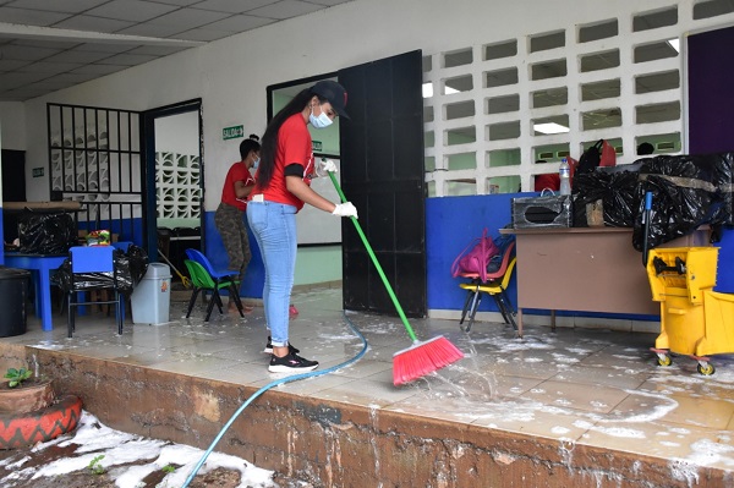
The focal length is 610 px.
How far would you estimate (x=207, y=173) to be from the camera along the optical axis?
22.6 ft

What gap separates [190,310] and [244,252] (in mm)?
815

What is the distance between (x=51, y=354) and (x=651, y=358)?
12.4 ft

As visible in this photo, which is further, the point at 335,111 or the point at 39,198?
the point at 39,198

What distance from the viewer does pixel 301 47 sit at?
19.6 feet

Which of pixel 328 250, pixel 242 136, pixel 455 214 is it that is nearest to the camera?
pixel 455 214

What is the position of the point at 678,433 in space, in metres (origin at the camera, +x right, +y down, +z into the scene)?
(1.12, 0.68, 2.21)

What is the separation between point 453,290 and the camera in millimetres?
5082

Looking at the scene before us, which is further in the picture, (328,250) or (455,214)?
(328,250)

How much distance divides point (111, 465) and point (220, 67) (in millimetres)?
4654

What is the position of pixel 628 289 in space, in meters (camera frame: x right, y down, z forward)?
(1.53, 0.26, 3.59)

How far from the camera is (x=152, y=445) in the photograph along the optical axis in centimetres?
343

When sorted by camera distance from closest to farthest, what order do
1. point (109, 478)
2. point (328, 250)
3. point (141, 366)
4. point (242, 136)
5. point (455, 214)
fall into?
point (109, 478) → point (141, 366) → point (455, 214) → point (242, 136) → point (328, 250)

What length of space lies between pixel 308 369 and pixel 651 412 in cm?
170

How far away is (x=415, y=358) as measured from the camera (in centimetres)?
295

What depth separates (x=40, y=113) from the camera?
9156 mm

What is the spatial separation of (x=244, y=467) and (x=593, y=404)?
1.69 meters

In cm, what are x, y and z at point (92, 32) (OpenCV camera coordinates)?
(-287, -221, 641)

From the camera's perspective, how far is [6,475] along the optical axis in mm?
3215

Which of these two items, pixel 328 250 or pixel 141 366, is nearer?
pixel 141 366

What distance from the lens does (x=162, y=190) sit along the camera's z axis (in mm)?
9266

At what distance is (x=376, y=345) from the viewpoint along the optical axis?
160 inches

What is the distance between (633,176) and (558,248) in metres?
0.62
